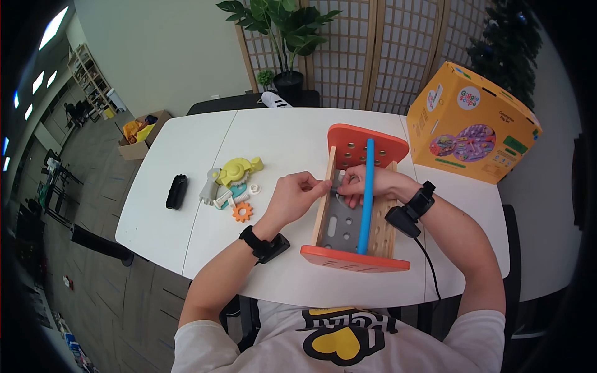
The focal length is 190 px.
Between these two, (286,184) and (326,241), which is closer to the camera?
(286,184)

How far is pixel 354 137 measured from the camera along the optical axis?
1.233ft

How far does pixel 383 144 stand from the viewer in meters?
0.361

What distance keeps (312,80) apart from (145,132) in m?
1.590

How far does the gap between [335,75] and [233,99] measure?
0.828 metres

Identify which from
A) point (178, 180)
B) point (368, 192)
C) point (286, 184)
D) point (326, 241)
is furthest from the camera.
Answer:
point (178, 180)

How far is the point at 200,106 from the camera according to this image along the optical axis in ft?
4.323

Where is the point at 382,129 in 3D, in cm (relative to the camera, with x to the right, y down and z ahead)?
(29.1, -17.8, 57.4)

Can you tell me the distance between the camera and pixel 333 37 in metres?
0.853

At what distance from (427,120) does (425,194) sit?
0.838ft

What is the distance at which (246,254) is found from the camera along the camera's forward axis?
308 mm

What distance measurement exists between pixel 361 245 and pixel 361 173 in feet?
0.497

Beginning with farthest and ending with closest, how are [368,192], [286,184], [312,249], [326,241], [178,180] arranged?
[178,180]
[326,241]
[286,184]
[368,192]
[312,249]

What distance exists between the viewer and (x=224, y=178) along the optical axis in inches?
19.21

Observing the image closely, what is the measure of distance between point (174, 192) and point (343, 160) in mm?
498

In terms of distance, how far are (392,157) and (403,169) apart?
0.506ft

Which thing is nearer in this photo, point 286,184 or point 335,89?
point 286,184

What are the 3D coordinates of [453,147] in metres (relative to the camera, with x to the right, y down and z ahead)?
(0.427, -0.095, 0.380)

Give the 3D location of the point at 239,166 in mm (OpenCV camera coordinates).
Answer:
(-149, -43, 494)

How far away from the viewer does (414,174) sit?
1.551ft

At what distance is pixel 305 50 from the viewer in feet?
2.949

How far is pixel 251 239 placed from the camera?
0.311 meters

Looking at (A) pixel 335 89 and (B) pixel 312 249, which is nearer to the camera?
(B) pixel 312 249
